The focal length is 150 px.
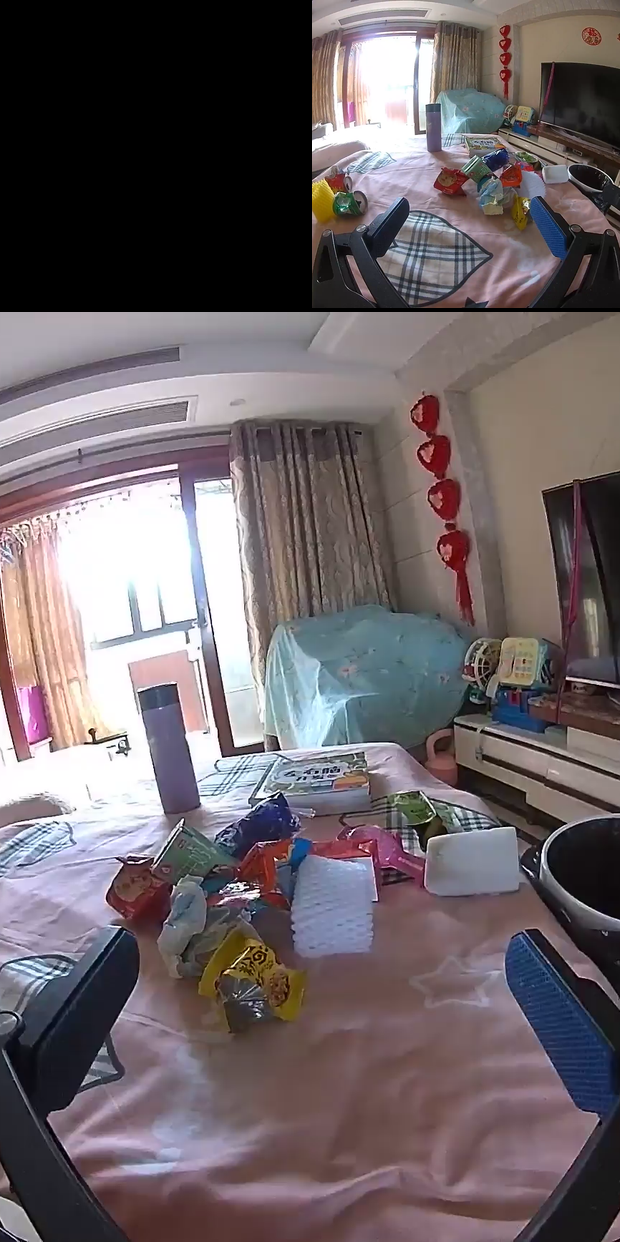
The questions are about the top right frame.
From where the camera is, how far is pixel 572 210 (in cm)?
26.2

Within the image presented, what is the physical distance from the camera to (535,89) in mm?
1618

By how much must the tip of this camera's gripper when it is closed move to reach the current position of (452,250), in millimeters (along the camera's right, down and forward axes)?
(-24, 117, 66)

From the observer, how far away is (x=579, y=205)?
0.270m

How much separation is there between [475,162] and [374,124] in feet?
12.299

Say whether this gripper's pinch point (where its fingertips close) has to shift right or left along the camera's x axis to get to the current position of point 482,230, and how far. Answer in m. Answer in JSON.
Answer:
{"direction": "right", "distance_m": 0.027}

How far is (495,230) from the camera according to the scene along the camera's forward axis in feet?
0.777

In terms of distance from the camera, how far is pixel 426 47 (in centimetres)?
209.5

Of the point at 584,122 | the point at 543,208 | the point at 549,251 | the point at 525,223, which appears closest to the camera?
the point at 543,208

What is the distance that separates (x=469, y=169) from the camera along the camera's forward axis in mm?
324

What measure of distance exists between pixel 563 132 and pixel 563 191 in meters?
1.160

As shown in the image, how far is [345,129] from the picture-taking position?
1616mm

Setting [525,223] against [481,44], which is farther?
[481,44]

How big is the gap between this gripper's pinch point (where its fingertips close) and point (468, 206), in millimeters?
188

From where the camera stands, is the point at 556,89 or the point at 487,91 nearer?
the point at 556,89

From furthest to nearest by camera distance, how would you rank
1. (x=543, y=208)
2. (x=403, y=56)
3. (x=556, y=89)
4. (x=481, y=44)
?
(x=403, y=56)
(x=481, y=44)
(x=556, y=89)
(x=543, y=208)

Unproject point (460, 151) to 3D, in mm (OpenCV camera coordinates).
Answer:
(-22, -12, 602)

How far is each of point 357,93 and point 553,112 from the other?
3964mm

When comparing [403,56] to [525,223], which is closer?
[525,223]

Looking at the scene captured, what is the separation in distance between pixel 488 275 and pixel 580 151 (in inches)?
49.32

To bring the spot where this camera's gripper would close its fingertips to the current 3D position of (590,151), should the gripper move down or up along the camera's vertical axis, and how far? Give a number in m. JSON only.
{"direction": "up", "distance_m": 0.064}

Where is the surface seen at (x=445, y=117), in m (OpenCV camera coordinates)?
(-0.296, -0.543, 2.101)

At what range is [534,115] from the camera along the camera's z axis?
62.34 inches

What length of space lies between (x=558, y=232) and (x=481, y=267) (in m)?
0.165

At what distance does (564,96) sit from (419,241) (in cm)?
162.3

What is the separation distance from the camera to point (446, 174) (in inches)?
13.83

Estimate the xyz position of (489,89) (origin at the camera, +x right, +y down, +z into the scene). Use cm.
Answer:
(41.7, -114.7, 242.0)
